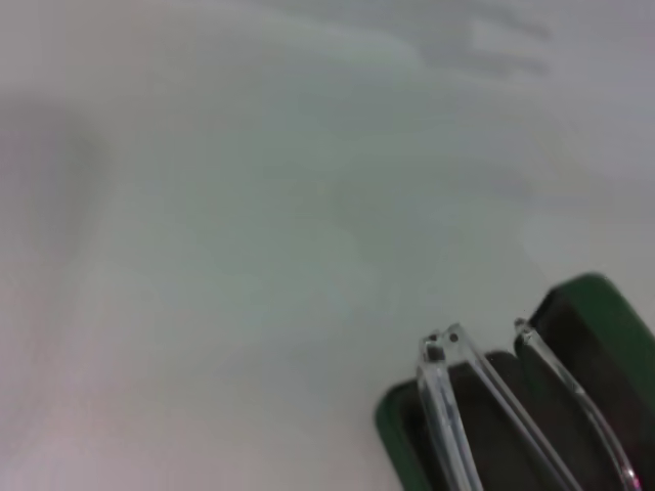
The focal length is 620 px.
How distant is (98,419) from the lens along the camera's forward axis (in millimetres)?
222

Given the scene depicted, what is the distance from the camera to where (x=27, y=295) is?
244mm

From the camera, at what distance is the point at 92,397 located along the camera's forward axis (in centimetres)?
22.6

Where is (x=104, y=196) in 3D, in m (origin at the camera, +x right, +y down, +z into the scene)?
(-0.103, -0.023, 0.280)

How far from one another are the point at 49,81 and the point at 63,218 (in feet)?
0.300

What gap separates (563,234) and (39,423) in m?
0.263

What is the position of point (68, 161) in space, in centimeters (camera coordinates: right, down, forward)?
(-12.3, -4.0, 28.8)

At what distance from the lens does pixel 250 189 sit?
0.990 ft

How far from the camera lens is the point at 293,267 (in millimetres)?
280

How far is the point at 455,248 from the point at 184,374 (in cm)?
14.7

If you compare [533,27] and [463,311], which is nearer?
[463,311]

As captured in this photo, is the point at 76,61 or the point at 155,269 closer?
the point at 155,269

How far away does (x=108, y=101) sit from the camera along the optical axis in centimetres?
31.8

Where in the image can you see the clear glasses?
(450, 409)

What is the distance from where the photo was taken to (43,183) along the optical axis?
0.277m

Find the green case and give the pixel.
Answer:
[599,317]

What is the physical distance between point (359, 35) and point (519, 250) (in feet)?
0.596

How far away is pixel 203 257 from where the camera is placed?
27.2 cm
